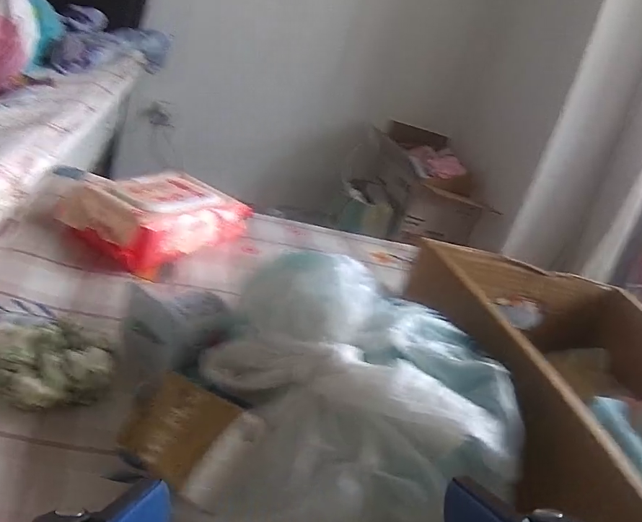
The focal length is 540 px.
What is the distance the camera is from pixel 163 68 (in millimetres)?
1881

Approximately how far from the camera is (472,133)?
2.099 m

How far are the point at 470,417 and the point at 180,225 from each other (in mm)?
357

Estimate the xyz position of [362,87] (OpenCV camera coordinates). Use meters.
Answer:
(0.165, -0.700, 2.071)

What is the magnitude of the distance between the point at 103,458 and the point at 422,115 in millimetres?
2100

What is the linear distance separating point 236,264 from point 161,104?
1.580 meters

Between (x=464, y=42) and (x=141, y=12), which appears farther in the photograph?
(x=464, y=42)

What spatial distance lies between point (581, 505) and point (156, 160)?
6.630 ft

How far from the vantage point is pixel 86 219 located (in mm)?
496

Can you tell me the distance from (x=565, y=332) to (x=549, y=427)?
0.310 meters

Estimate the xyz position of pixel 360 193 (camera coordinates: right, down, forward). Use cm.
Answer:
(14.6, -25.4, 200.8)

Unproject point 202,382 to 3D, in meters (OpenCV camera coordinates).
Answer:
(-0.071, 0.071, 0.311)

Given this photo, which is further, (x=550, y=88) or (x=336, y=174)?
(x=336, y=174)

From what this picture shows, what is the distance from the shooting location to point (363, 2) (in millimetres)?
1912

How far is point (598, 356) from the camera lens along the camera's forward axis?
0.536m

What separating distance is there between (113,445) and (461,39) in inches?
84.45

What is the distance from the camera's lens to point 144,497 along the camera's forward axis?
107 millimetres

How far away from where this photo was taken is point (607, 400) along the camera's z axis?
0.405m

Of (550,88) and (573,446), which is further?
(550,88)

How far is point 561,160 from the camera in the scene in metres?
1.695

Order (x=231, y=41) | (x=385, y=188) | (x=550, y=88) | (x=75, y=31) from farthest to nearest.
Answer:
(x=385, y=188) → (x=231, y=41) → (x=550, y=88) → (x=75, y=31)

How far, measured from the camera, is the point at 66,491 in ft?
0.838

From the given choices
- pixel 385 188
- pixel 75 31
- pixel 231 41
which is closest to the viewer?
pixel 75 31
